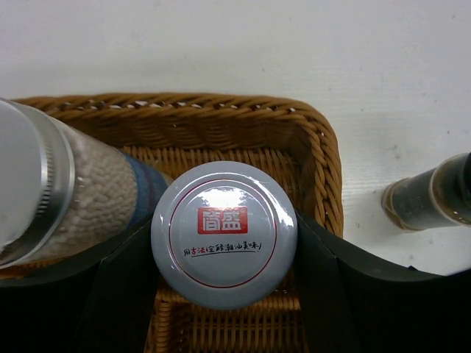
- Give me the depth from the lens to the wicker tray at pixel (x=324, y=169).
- 17.8 centimeters
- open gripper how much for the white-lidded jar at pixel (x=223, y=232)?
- 5.9 centimeters
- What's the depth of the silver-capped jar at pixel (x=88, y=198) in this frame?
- 10.7 centimeters
